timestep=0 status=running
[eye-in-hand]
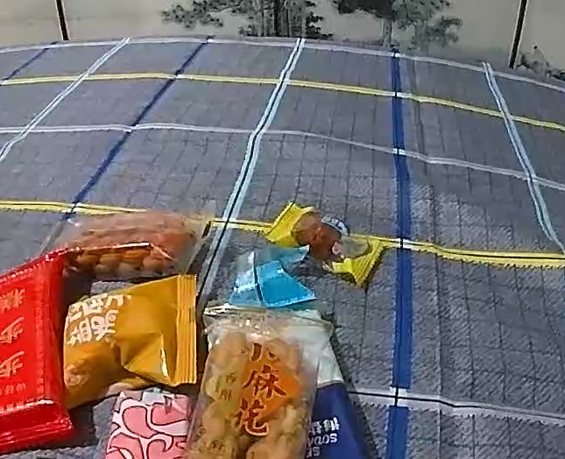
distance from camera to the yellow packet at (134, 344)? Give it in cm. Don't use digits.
Twenty-two centimetres
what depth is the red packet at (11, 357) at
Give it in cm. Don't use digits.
Twenty-two centimetres
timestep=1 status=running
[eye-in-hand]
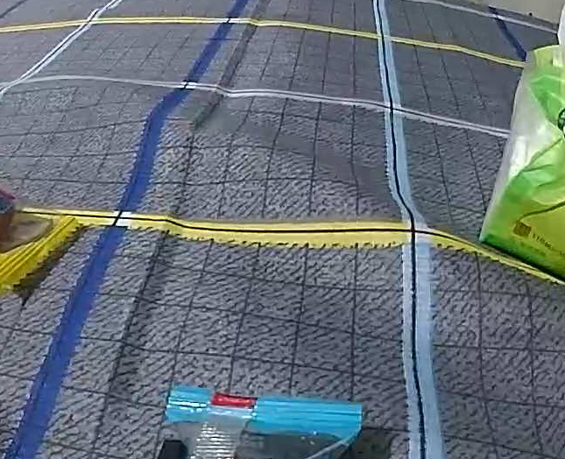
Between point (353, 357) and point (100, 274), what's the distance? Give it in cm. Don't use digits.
Eight centimetres
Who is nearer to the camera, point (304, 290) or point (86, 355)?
Point (86, 355)
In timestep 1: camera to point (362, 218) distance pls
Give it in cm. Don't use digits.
Eighteen centimetres
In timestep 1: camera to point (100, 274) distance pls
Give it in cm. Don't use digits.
Seventeen centimetres
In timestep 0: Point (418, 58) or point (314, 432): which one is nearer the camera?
Point (314, 432)
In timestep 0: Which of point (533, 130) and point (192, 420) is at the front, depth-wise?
Point (192, 420)
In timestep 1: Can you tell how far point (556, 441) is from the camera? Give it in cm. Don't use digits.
Thirteen centimetres
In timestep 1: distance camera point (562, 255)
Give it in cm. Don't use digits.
Seventeen centimetres
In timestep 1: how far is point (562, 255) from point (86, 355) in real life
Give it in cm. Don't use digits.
Sixteen centimetres
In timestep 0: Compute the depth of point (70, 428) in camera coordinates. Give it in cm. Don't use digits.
Twenty centimetres
